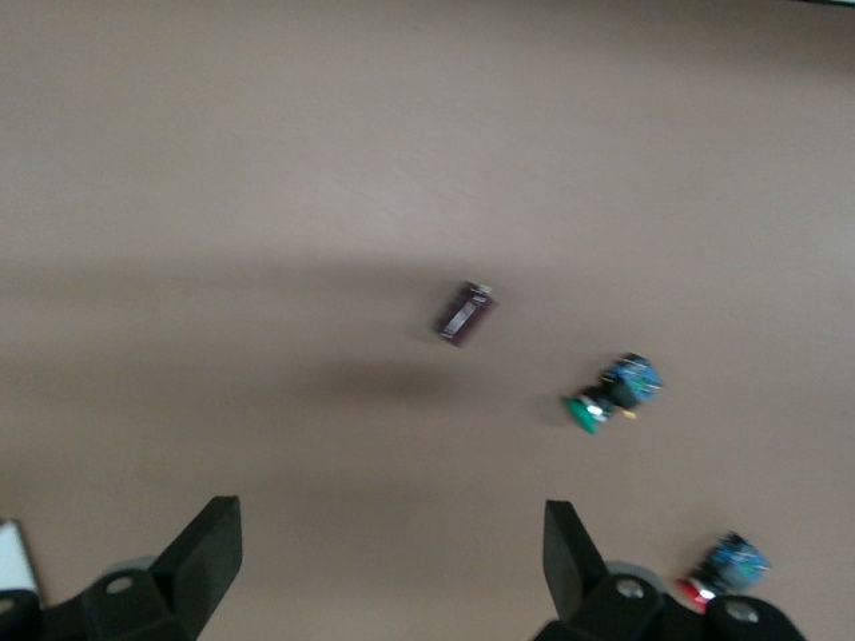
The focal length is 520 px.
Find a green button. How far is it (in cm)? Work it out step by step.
Position in the image: (608, 397)
Edge pixels: (578, 422), (652, 368)
Size in pixels = √((652 - 578)² + (422 - 368)²) = 92 px
True size ≈ 8.0 cm
Depth = focal length × true size / size in pixels = 520 × 8.0 / 92 = 45.2 cm
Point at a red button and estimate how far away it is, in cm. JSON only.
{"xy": [722, 572], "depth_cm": 48.8}
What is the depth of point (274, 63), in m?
0.41
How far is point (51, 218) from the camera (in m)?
0.43
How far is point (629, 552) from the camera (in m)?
0.51
